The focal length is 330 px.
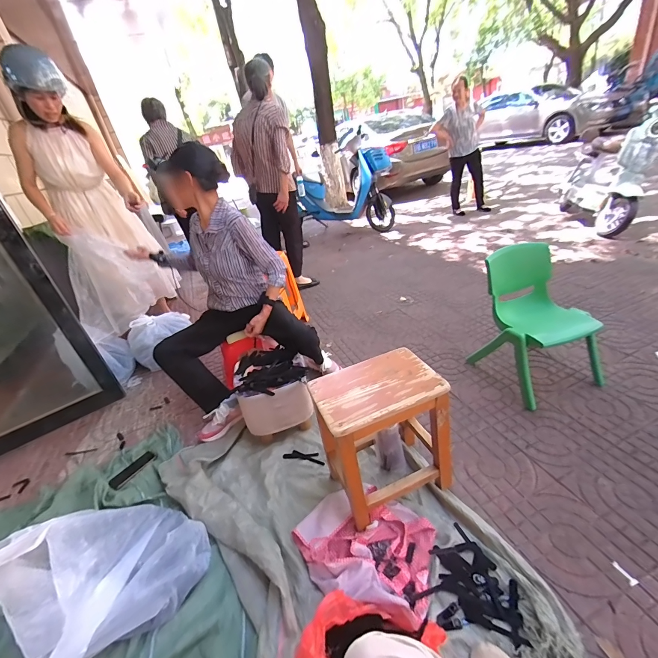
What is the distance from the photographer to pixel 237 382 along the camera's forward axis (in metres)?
1.14

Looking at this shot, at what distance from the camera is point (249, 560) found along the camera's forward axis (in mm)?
845

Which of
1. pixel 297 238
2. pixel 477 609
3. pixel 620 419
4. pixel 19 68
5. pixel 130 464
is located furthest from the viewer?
pixel 297 238

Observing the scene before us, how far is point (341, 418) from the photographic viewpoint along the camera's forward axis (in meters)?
0.77

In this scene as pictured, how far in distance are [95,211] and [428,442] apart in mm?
1902

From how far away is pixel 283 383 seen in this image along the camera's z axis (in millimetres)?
1113

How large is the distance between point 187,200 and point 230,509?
42.95 inches

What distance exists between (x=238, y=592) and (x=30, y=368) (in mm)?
1593

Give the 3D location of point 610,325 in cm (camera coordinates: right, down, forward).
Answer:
(126.7, -1.6, 147.8)

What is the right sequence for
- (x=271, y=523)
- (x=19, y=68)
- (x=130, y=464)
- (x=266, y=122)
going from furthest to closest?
(x=266, y=122), (x=19, y=68), (x=130, y=464), (x=271, y=523)

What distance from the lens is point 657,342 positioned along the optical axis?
4.486 ft

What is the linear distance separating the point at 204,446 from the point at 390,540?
2.404ft

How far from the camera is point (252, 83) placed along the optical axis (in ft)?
5.87

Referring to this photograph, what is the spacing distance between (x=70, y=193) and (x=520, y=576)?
7.426 ft

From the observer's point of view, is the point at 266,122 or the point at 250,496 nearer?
the point at 250,496

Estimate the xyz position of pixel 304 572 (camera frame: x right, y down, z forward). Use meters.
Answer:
(-0.061, 0.608, 0.820)

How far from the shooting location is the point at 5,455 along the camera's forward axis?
1.30 metres

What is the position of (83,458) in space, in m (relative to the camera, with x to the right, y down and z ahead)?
(-0.937, 0.496, 1.254)

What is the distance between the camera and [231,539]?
890mm

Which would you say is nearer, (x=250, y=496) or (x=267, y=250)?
(x=250, y=496)

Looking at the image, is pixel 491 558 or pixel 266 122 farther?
pixel 266 122

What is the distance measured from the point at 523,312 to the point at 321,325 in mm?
1008

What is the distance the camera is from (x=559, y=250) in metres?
2.17
